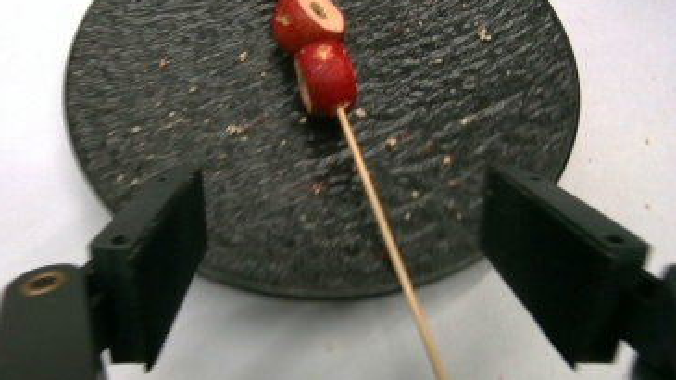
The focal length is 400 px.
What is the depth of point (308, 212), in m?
0.144
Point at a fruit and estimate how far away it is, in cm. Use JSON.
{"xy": [323, 63], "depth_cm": 15.3}
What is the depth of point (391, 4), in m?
0.194
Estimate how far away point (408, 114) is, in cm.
16.7
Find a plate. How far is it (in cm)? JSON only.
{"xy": [180, 84], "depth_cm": 17.0}
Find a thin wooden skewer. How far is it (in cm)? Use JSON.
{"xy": [438, 366], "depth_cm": 13.3}
